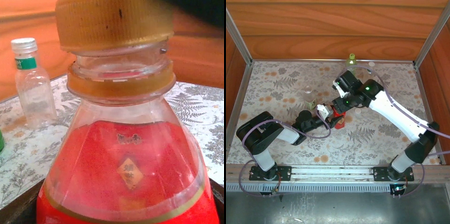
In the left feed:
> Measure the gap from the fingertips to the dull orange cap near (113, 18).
70 millimetres
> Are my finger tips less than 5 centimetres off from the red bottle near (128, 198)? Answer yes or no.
yes
